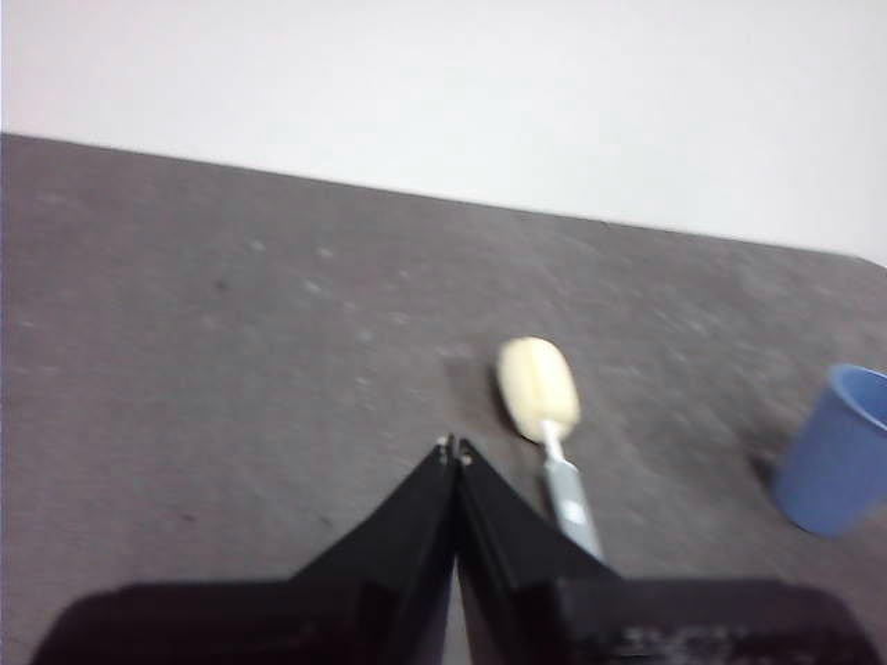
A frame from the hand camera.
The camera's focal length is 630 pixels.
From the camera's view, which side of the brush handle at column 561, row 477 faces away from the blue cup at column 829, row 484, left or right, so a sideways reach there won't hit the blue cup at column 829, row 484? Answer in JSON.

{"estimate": "left"}

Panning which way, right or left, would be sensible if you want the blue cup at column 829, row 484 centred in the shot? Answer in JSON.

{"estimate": "right"}

